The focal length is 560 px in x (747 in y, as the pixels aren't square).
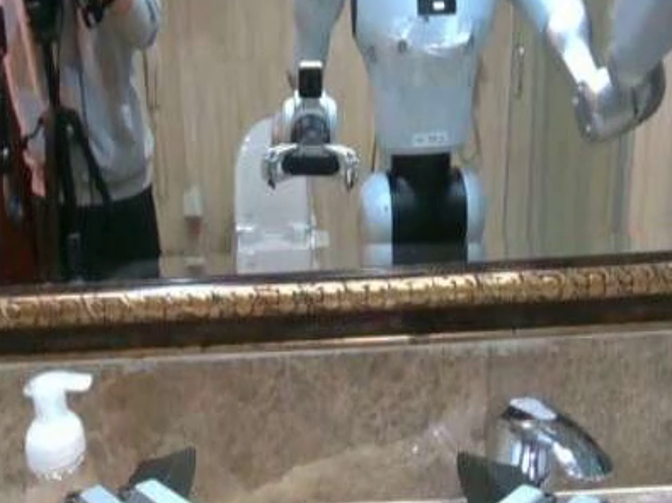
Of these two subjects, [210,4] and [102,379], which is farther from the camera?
[210,4]

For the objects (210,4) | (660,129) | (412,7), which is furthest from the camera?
(210,4)

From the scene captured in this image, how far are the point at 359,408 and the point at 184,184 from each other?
199.5 centimetres

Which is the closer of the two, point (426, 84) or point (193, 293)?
point (193, 293)

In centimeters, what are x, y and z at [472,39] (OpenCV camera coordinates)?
(20.1, -23.6, 83.9)

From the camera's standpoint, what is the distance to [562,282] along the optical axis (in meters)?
0.394

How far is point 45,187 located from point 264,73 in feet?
3.942

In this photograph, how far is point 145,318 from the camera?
387 millimetres

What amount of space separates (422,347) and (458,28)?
21.21 inches

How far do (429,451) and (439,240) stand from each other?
0.491 m

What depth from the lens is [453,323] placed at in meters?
0.400

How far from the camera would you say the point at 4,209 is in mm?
1375

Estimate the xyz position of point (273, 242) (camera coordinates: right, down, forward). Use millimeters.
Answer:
(-243, -26, 2083)

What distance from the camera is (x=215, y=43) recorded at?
7.257 feet

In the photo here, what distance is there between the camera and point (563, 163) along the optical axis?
6.841ft

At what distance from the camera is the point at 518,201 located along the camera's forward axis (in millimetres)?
2289

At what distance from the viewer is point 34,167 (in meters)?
1.171

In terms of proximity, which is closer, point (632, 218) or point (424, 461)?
point (424, 461)

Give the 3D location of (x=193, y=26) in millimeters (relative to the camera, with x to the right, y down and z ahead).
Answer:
(-579, -681, 2202)

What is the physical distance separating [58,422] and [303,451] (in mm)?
174

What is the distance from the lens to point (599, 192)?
1.883 metres

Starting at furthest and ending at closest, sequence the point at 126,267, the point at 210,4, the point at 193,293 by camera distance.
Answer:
the point at 210,4, the point at 126,267, the point at 193,293

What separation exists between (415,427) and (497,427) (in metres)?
0.082
